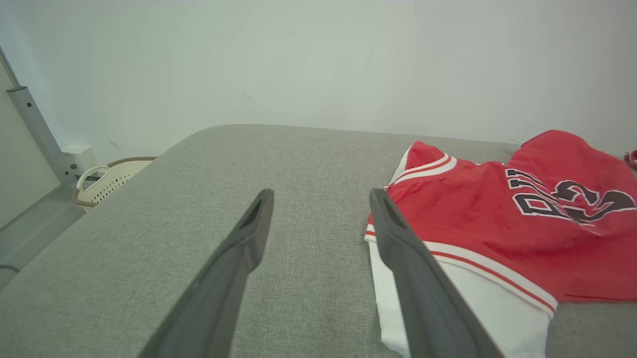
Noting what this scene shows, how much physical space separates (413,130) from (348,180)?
413 mm

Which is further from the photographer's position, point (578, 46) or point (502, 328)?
point (578, 46)

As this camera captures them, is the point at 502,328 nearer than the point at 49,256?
Yes

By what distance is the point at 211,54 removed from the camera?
0.583m

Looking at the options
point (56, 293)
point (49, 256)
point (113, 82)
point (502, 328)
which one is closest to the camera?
point (502, 328)

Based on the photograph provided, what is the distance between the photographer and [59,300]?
0.594 feet

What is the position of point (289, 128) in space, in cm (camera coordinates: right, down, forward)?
(-5.1, -8.3, 46.7)

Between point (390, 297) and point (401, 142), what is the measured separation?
0.283 m

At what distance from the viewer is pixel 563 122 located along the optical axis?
1.933 ft

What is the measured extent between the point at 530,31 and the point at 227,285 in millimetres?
736

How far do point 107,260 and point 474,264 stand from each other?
312mm

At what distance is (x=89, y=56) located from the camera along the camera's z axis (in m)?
0.607

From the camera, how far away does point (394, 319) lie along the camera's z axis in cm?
17.2

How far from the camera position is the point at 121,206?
10.89 inches

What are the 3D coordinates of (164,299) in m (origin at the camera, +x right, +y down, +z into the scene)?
(-0.116, 0.098, 0.183)

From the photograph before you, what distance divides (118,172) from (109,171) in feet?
0.069

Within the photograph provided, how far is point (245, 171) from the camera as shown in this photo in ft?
1.054

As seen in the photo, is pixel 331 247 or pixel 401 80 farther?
pixel 401 80

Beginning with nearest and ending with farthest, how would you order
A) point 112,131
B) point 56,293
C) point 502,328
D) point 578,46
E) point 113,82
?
point 502,328 < point 56,293 < point 578,46 < point 113,82 < point 112,131

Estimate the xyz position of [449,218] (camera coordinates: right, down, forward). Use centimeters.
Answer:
(12.2, 4.3, 22.2)

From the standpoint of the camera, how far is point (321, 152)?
14.45 inches

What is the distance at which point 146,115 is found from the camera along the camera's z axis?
2.209 feet

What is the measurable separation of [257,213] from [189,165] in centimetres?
29.9
